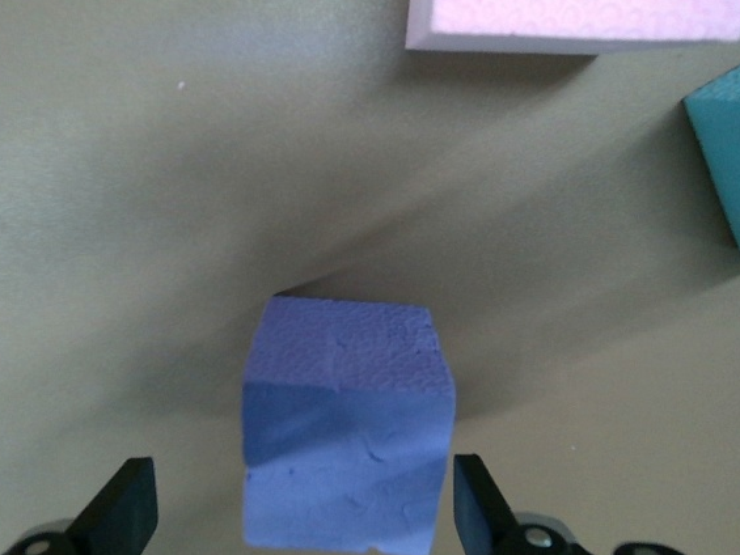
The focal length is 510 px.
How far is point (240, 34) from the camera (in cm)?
15.3
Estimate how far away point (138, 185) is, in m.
0.171
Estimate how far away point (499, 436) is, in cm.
20.7
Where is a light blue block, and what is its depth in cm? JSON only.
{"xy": [722, 107], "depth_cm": 14.0}
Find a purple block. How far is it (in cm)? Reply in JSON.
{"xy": [350, 395], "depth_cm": 13.4}
